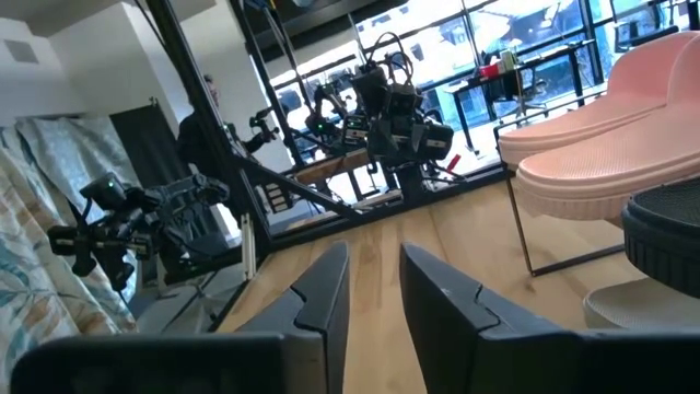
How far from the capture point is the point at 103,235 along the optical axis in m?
0.689

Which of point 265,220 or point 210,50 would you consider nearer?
point 265,220

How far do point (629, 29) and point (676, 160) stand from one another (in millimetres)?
4500

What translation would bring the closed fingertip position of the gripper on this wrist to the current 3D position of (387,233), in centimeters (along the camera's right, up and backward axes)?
(6.5, -5.4, -57.9)

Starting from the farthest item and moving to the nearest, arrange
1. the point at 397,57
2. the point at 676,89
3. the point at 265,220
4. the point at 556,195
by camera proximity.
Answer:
1. the point at 265,220
2. the point at 397,57
3. the point at 676,89
4. the point at 556,195

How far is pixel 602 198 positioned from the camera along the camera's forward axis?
189mm

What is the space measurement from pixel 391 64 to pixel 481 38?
3524mm

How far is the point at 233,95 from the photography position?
131.82 inches

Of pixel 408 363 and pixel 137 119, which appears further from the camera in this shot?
pixel 137 119

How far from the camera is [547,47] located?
11.683 feet

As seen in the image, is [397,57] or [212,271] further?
[212,271]

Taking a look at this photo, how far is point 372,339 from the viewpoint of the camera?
407 millimetres

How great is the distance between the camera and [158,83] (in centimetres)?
305.3

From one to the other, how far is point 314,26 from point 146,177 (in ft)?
7.398

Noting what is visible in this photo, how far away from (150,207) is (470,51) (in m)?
3.694

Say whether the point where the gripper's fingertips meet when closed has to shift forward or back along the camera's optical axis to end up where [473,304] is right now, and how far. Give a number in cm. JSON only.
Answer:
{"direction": "back", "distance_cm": 4.3}

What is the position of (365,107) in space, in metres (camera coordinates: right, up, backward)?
(0.031, 0.152, -0.619)

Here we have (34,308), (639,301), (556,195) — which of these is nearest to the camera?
(556,195)

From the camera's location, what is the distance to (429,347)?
79 millimetres

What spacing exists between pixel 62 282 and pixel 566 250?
267.5 centimetres

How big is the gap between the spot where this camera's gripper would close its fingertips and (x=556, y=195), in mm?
143

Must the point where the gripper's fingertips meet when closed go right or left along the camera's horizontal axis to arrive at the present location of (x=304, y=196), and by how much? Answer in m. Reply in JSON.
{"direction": "left", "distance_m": 0.105}

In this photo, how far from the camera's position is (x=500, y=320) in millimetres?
61

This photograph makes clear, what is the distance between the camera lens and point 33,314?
1.944m

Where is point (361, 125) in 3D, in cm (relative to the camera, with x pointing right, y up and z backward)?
(2.2, 11.6, -58.9)

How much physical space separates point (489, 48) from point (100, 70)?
12.016 feet

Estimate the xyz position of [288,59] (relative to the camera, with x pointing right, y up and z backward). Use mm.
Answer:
(-588, 1334, -3495)
